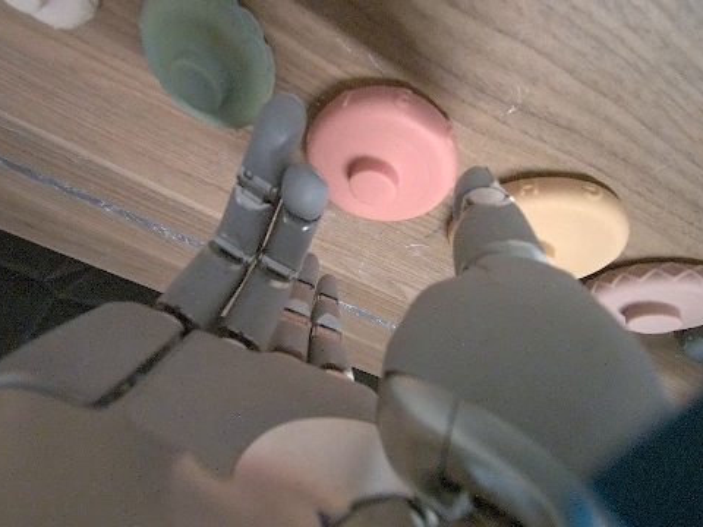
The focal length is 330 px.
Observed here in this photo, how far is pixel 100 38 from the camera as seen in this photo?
165 mm

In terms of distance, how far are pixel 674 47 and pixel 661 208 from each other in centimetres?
8.8

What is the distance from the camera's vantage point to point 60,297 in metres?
0.467

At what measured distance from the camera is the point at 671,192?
183 mm

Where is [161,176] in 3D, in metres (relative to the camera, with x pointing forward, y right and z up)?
(0.257, -0.157, 0.066)

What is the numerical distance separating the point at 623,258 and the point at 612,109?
11.3cm

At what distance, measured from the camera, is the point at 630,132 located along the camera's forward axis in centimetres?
16.0

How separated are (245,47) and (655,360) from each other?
42.6 cm

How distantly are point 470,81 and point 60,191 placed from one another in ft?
1.287

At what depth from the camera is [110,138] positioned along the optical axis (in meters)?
0.231

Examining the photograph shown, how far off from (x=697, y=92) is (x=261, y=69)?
6.87 inches

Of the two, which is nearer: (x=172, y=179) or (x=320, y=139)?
(x=320, y=139)

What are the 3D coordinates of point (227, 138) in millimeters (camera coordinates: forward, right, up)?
(208, -81, 75)

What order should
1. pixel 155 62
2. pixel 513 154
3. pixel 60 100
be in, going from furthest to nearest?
pixel 60 100 > pixel 513 154 > pixel 155 62

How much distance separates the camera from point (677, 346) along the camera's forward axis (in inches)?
12.24

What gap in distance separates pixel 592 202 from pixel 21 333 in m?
0.670

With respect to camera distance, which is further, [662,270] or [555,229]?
[662,270]

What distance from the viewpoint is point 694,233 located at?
0.202m

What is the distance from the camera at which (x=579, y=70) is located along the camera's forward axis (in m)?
0.143

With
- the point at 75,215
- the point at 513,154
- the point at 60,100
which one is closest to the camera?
the point at 513,154

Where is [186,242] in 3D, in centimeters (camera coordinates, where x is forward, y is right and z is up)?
(35.0, -18.6, 2.2)

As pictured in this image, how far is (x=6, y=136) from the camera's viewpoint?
0.839 ft

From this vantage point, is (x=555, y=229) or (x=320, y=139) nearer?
(x=320, y=139)
